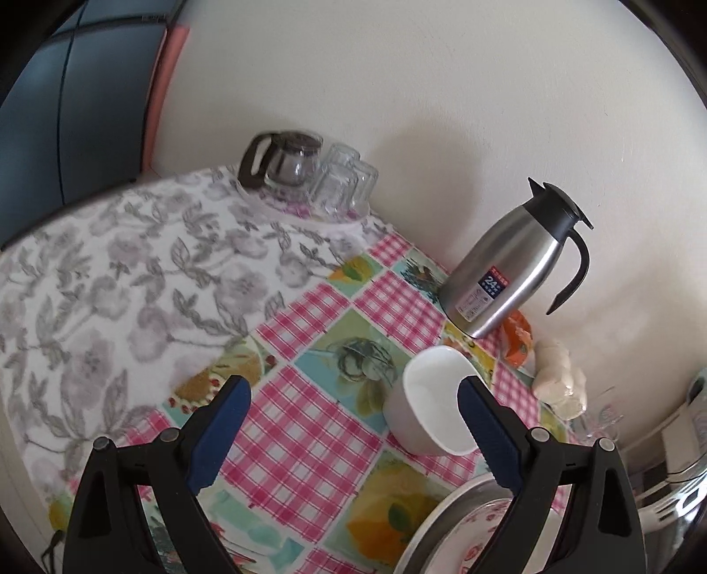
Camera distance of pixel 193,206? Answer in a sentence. The estimated depth of pixel 193,206 from the camera is 34.2 centimetres.
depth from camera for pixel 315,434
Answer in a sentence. Looking through the camera, pixel 315,434 is about 22.0 centimetres away.
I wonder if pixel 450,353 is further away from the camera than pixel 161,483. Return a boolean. true
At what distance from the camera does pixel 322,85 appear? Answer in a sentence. Pixel 322,85 is at a depth of 48.7 centimetres.
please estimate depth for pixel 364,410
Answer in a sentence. The distance between the lens and pixel 364,410 is 25.8 centimetres.
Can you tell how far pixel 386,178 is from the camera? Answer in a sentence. Pixel 386,178 appears at a camera distance of 53.7 centimetres.
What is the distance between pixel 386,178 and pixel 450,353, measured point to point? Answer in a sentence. Pixel 450,353 lies at a distance from pixel 386,178 of about 41.7 centimetres.
